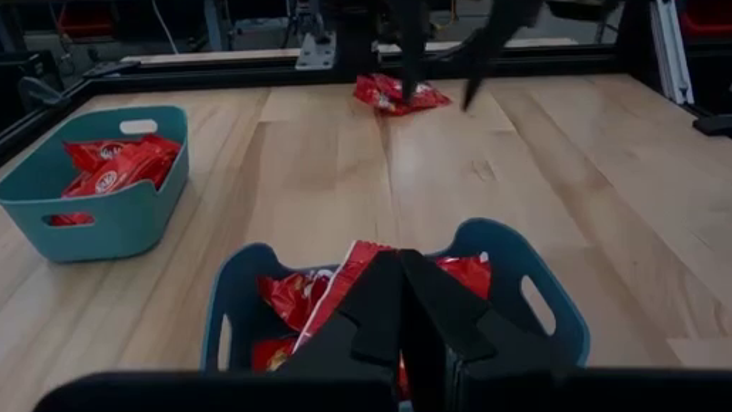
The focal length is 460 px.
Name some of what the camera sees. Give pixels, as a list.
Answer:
- blue bin [515,306]

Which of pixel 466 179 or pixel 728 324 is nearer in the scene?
pixel 728 324

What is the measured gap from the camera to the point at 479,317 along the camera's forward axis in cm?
7.2

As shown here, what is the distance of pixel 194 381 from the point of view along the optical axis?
0.116 feet

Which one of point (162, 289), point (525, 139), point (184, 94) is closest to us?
point (162, 289)

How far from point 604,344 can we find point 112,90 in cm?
63.5

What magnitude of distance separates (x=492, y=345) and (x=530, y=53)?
2.167 ft

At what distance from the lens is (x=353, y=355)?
61 millimetres

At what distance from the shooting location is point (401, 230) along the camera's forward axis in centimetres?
34.4

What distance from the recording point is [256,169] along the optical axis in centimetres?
42.4

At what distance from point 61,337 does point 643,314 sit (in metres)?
0.340

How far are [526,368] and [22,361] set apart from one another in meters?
0.293

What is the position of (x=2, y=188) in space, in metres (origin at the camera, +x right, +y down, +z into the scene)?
(-0.246, -0.012, 0.299)

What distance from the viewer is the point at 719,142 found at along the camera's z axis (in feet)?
1.477

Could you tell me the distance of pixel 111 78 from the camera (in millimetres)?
612

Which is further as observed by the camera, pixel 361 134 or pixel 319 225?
pixel 361 134

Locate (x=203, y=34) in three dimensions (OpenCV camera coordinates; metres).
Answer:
(-0.933, -0.985, 2.579)

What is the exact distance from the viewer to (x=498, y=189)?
0.388 metres
